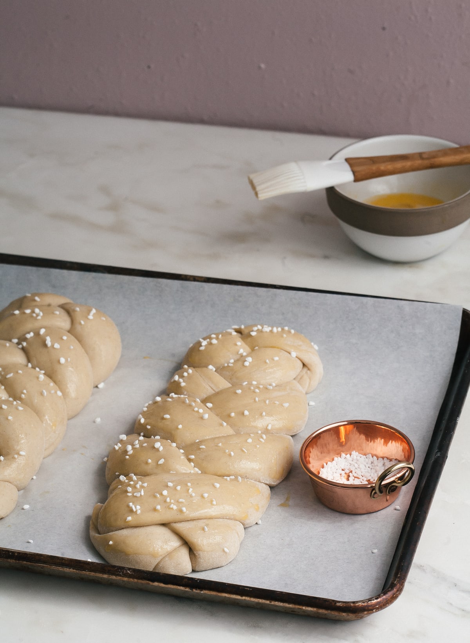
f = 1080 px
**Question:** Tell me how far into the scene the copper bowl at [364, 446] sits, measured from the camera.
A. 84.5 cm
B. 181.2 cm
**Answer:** A. 84.5 cm

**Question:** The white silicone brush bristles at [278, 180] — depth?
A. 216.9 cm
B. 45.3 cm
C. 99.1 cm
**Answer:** C. 99.1 cm

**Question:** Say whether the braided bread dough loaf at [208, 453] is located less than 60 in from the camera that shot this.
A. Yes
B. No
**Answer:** A. Yes

